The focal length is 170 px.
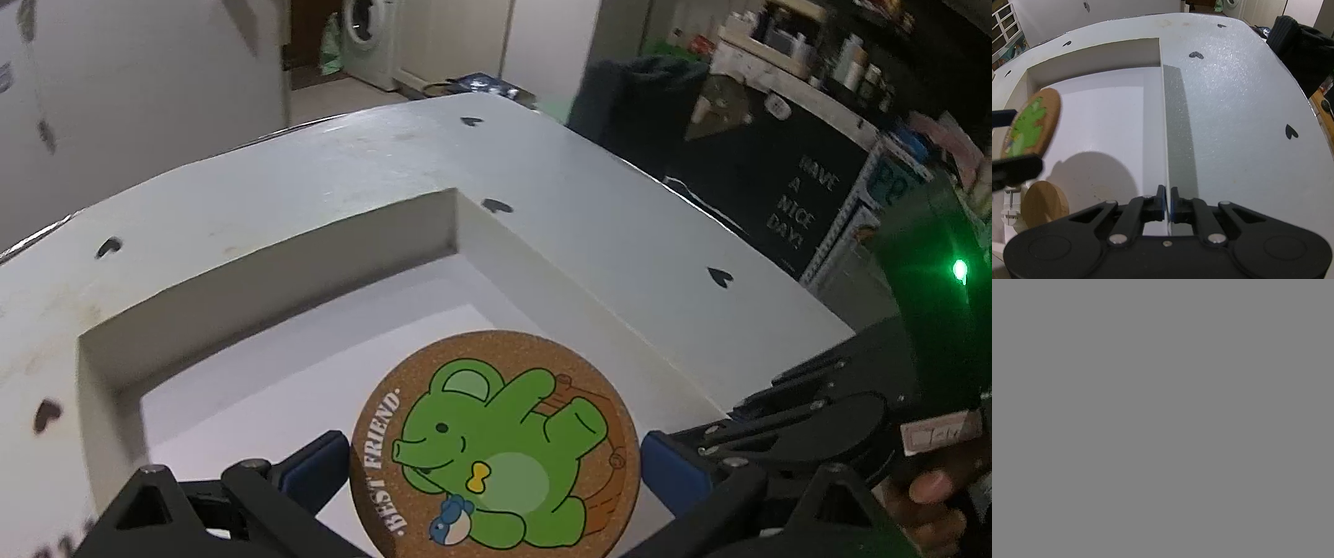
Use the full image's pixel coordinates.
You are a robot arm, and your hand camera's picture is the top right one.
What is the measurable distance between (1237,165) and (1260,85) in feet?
0.53

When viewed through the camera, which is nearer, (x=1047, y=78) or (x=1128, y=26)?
(x=1047, y=78)

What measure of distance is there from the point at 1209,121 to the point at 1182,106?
43 mm

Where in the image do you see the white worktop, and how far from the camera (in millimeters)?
(1244, 109), 219 millimeters

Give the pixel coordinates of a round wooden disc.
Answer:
(1044, 204)

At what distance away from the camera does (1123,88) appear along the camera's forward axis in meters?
0.24

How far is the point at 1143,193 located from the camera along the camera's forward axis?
0.553 ft

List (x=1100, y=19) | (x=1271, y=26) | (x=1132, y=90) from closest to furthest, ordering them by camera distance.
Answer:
(x=1132, y=90) → (x=1100, y=19) → (x=1271, y=26)

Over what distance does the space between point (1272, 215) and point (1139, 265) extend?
177 mm

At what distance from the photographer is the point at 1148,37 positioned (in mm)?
327

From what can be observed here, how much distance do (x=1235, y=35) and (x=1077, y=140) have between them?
414mm

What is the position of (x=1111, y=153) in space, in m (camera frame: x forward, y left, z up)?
(0.192, 0.061, -0.017)

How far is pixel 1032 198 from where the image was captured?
0.15 m

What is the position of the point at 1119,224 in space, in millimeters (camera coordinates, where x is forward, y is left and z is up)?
(63, 19, -36)

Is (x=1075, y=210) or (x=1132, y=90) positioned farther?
(x=1132, y=90)

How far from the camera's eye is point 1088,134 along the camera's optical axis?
20.6cm

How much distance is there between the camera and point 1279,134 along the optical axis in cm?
19.7

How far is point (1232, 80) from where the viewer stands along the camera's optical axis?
249 mm

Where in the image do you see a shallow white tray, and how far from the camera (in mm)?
(1093, 57), 248 mm

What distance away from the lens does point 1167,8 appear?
838 millimetres
